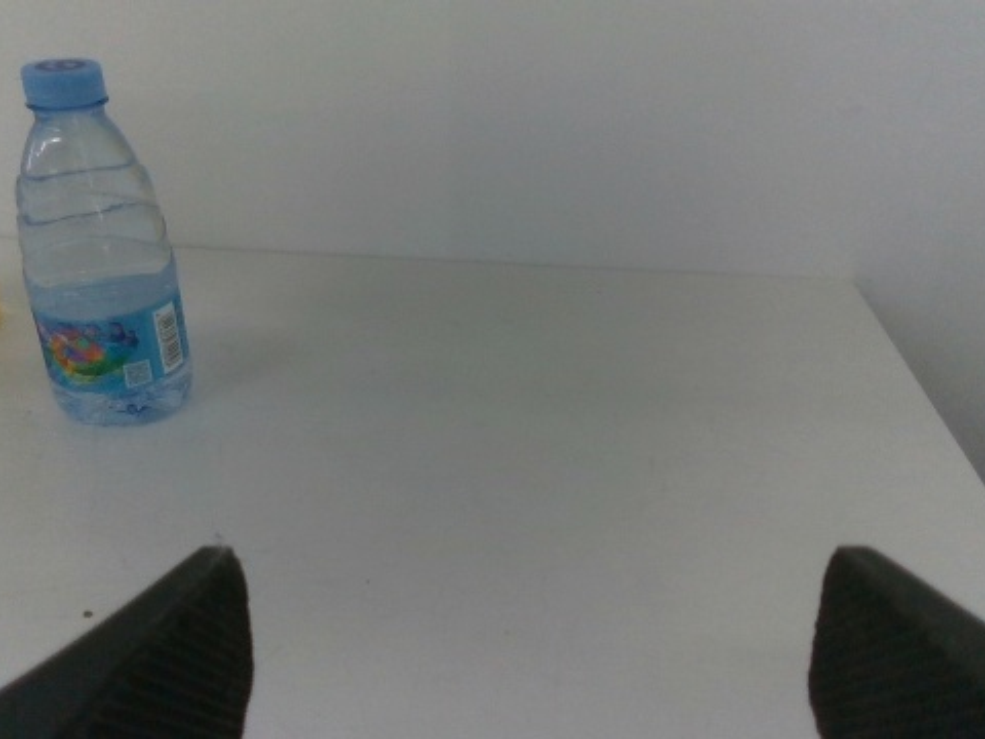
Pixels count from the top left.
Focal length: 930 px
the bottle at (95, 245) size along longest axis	164 millimetres
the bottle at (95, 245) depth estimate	403 millimetres
